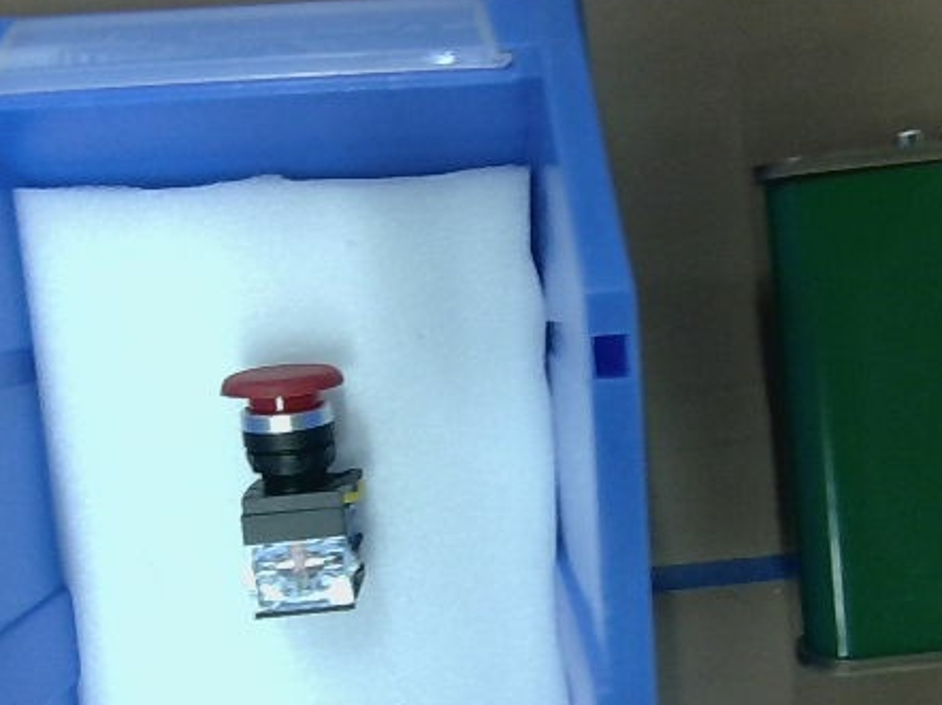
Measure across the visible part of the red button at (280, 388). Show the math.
True size ≈ 3.6 cm
Opposite edges: (222, 393), (339, 384)
Size in pixels = √((339 − 222)² + (393 − 384)²) = 117 px
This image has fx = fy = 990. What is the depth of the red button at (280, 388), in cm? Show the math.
Depth = focal length × true size / size in pixels = 990 × 3.6 / 117 = 30.5 cm
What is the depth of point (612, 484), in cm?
22.9
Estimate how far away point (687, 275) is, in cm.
35.9
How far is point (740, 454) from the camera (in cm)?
36.8
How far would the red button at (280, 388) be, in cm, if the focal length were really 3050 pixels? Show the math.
Depth = focal length × true size / size in pixels = 3050 × 3.6 / 117 = 93.8 cm
